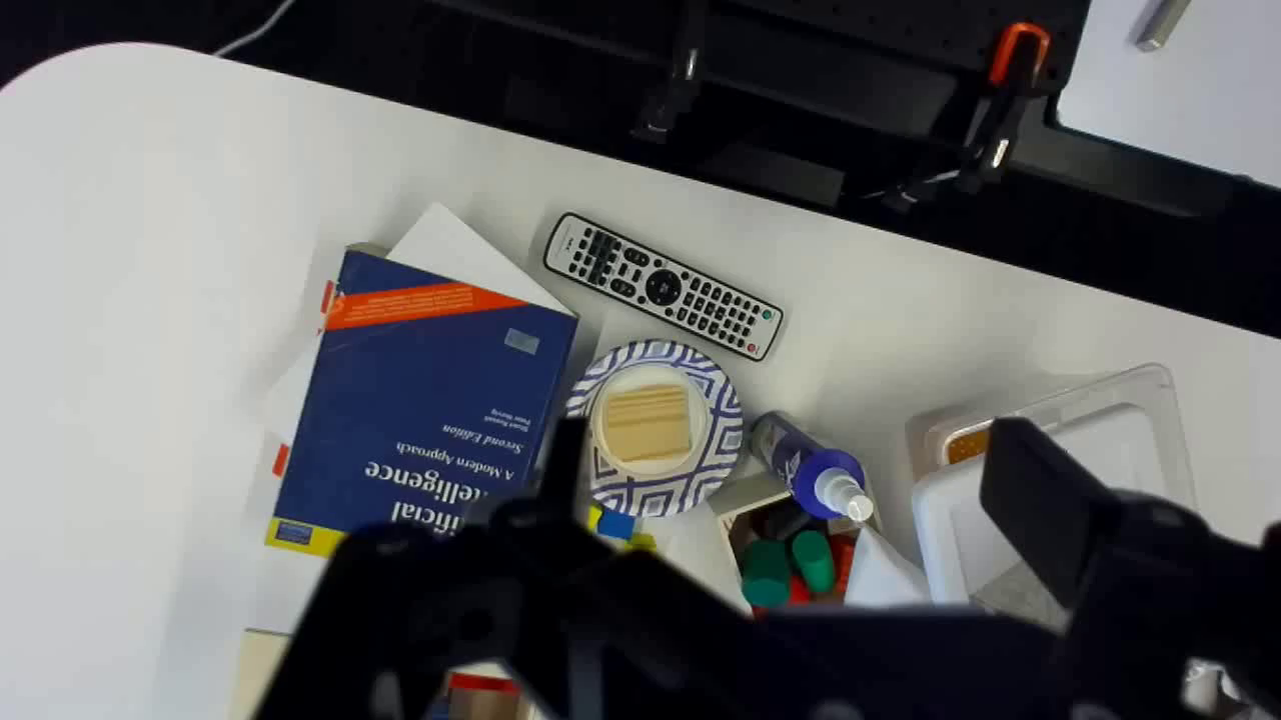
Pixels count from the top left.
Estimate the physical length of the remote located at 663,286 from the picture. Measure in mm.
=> About 206 mm
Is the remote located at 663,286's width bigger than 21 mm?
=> Yes
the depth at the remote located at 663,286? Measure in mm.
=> About 606 mm
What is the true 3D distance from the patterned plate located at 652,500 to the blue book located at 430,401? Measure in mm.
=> About 201 mm
